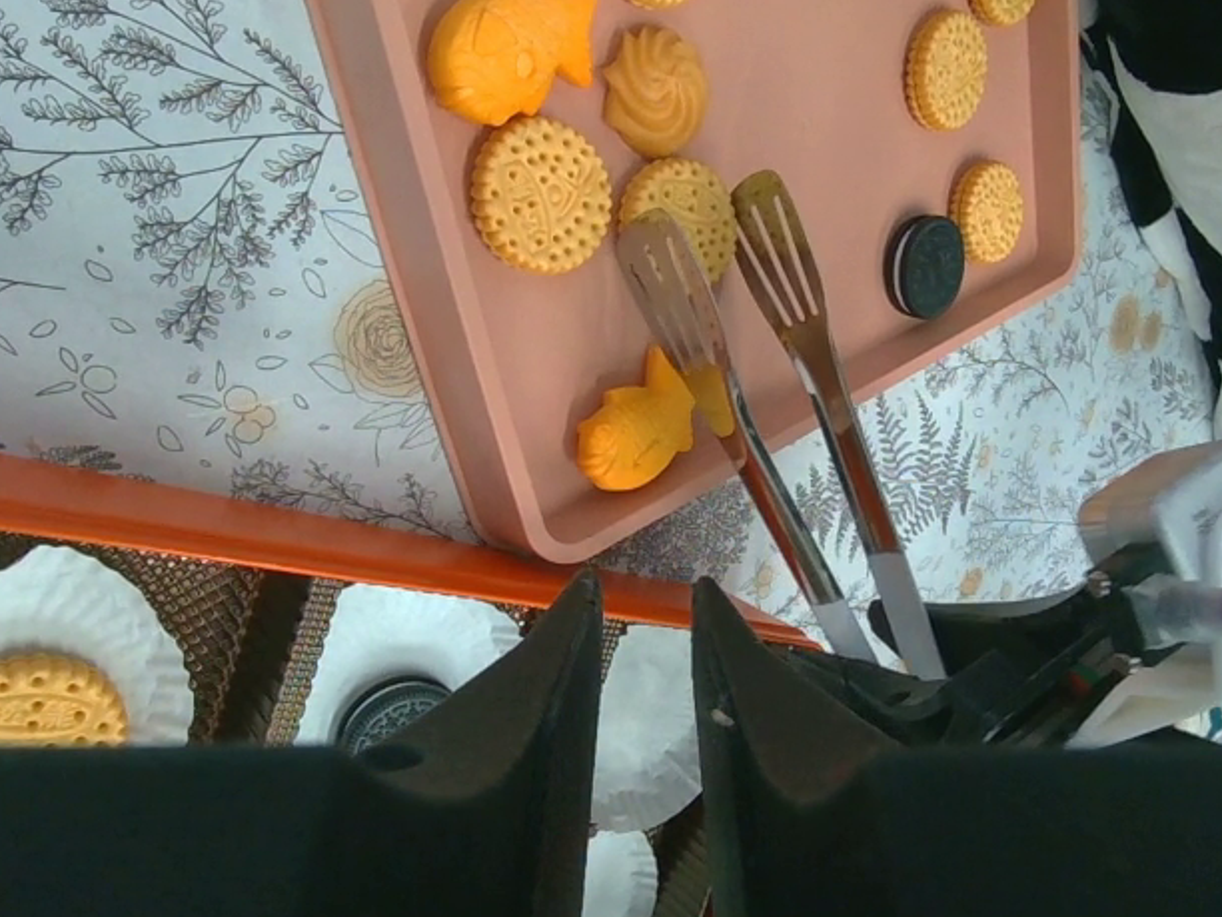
> how wide would u say the orange fish-shaped cookie near [635, 432] is
(A) 79 mm
(B) 22 mm
(C) 52 mm
(D) 34 mm
D
> The pink tray near [524, 338] from the orange fish-shaped cookie near [635, 432], distance?
(A) 26 mm
(B) 50 mm
(C) 191 mm
(D) 98 mm
B
> Give me the range from the camera to the orange fish-shaped cookie near [635, 432].
(A) 303 mm
(B) 181 mm
A
